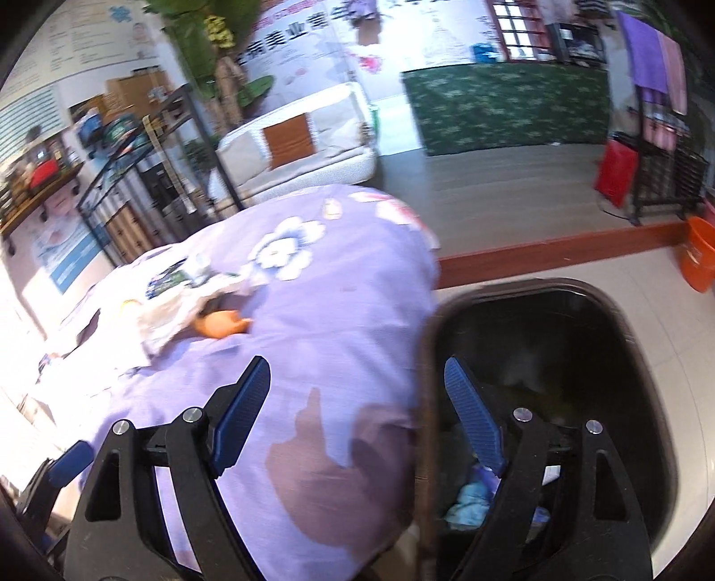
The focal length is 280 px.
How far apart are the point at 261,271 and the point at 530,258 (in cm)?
104.4

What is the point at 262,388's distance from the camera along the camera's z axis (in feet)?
0.344

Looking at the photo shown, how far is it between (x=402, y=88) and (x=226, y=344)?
2.565 m

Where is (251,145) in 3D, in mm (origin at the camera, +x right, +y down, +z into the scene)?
(-803, -1079, 1730)

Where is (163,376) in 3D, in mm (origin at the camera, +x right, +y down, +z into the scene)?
(-195, 86, 214)

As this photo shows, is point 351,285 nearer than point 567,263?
Yes

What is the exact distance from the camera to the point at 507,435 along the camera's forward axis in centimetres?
6.4

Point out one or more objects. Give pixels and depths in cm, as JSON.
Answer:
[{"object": "black trash bin", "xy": [566, 346], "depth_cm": 25.1}]

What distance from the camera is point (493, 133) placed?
171.8 centimetres

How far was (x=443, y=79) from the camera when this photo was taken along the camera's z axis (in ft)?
5.041

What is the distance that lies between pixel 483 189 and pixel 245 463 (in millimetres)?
1601

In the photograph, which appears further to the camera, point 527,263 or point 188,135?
point 188,135

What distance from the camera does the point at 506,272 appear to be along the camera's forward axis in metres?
1.039

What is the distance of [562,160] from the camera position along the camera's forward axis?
1.376m

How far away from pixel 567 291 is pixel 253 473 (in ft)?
1.049

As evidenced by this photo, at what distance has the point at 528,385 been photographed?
0.322m

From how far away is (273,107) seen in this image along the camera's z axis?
215.3 cm

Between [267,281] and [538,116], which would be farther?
[538,116]
